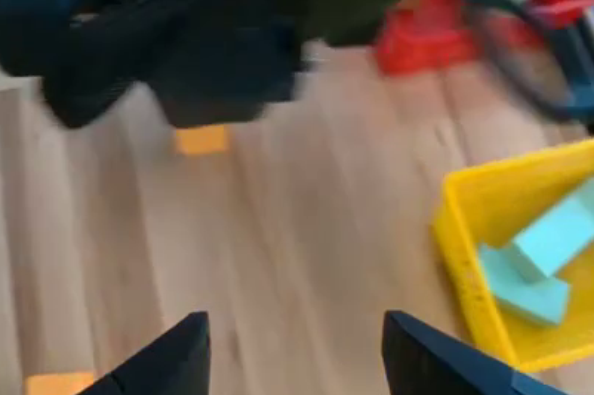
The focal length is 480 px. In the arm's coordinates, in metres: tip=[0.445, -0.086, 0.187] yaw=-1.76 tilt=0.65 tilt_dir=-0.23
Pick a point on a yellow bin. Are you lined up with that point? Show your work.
Yellow bin: pixel (575, 264)
Spot straight below the gripper: (264, 371)
Gap right in the image ≈ 0.205 m
Gap up in the image ≈ 0.069 m
Image right, in the arm's axes = (cos(yaw), sin(yaw)) = (cos(-1.76), sin(-1.76)) = (-0.188, -0.982)
Image up, in the arm's axes = (-sin(yaw), cos(yaw)) = (0.982, -0.188)
Move = gap right × image right + gap up × image up = 0.205 × (-0.188, -0.982) + 0.069 × (0.982, -0.188) = (0.029, -0.214) m
New position = tip + move = (0.445, -0.086) + (0.029, -0.214) = (0.474, -0.300) m
Length of the move = √(0.029² + (-0.214)²) = 0.216 m
Lined up (within 0.02 m)? 0.216 ≥ 0.02, so no
